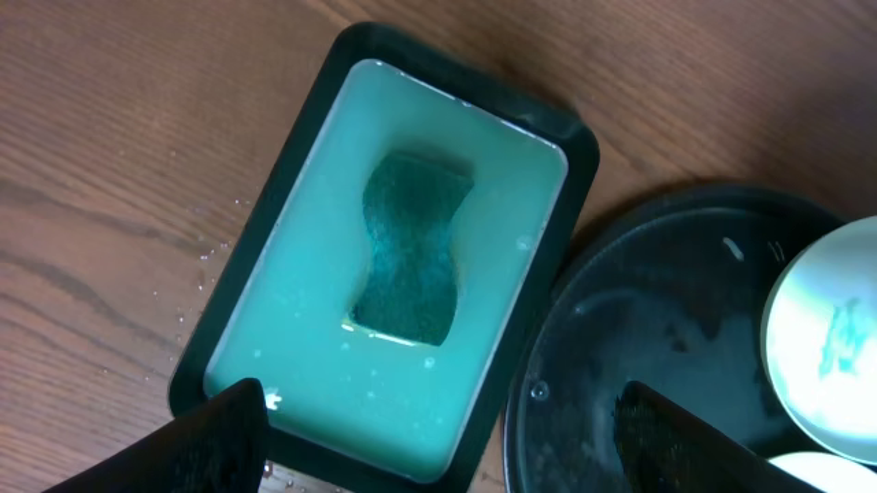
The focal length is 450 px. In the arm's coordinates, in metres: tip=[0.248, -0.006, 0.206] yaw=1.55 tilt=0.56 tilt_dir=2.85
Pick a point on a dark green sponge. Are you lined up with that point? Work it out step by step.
Dark green sponge: at (418, 186)
Where the gripper would land: (391, 323)
Gap right in the picture ≈ 0.016 m
Gap up in the picture ≈ 0.087 m
Picture right, in the arm's axes = (cos(yaw), sin(yaw)) = (cos(1.55), sin(1.55)) = (0.021, 1.000)
Picture up, in the arm's axes = (-sin(yaw), cos(yaw)) = (-1.000, 0.021)
Move = gap right · picture right + gap up · picture up = 0.016 · (0.021, 1.000) + 0.087 · (-1.000, 0.021) = (-0.087, 0.018) m
Target = tip + move = (0.248, -0.006) + (-0.087, 0.018) = (0.161, 0.012) m
Length of the move = √((-0.087)² + 0.018²) = 0.089 m
Lined up (within 0.02 m)? 0.089 ≥ 0.02, so no
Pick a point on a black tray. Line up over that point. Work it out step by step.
Black tray: at (652, 321)
Where the gripper would land: (391, 323)
Gap right in the picture ≈ 0.196 m
Gap up in the picture ≈ -0.002 m
Picture right, in the arm's axes = (cos(yaw), sin(yaw)) = (cos(1.55), sin(1.55)) = (0.021, 1.000)
Picture up, in the arm's axes = (-sin(yaw), cos(yaw)) = (-1.000, 0.021)
Move = gap right · picture right + gap up · picture up = 0.196 · (0.021, 1.000) + (-0.002) · (-1.000, 0.021) = (0.006, 0.196) m
Target = tip + move = (0.248, -0.006) + (0.006, 0.196) = (0.254, 0.190) m
Length of the move = √(0.006² + 0.196²) = 0.196 m
Lined up to begin with (within 0.02 m)? 0.196 ≥ 0.02, so no
